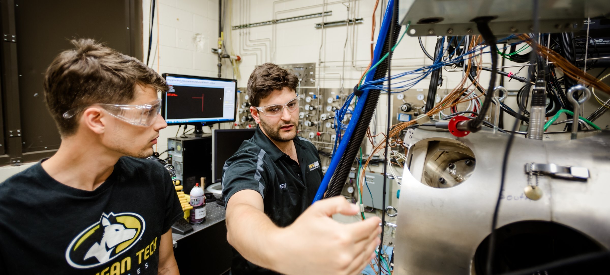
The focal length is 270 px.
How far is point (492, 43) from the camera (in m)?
0.48
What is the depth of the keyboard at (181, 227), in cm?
156.2
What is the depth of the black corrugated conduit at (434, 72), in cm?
132.7
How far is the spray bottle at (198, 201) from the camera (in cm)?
163.8
